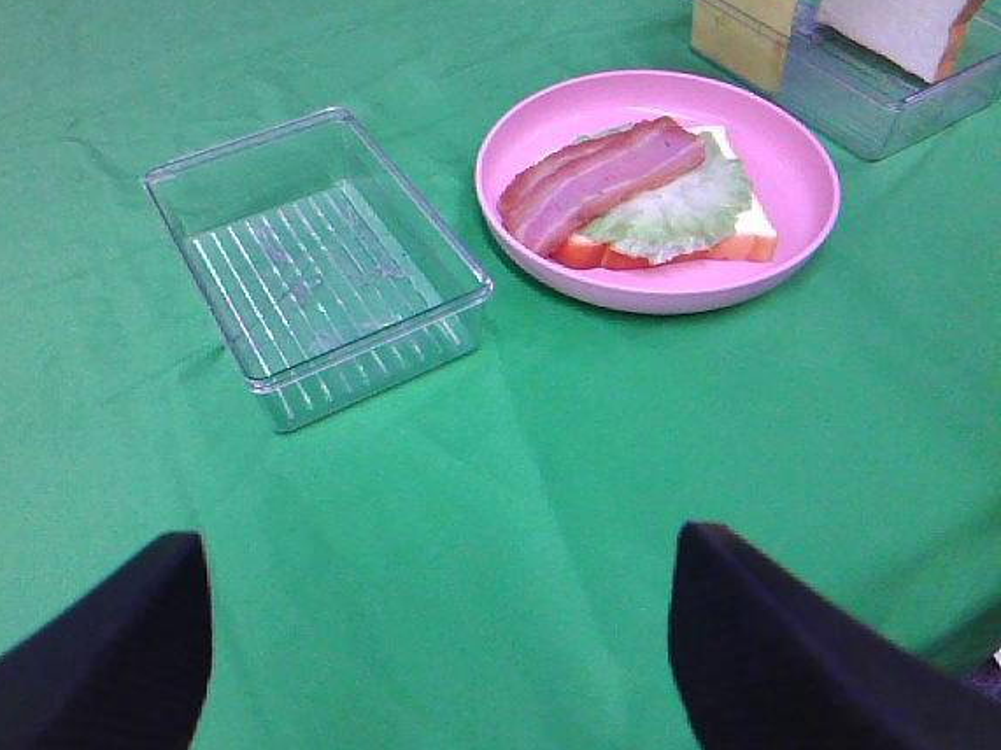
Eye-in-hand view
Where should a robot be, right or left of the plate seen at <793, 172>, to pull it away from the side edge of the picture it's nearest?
left
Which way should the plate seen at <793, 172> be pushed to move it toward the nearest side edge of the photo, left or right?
right
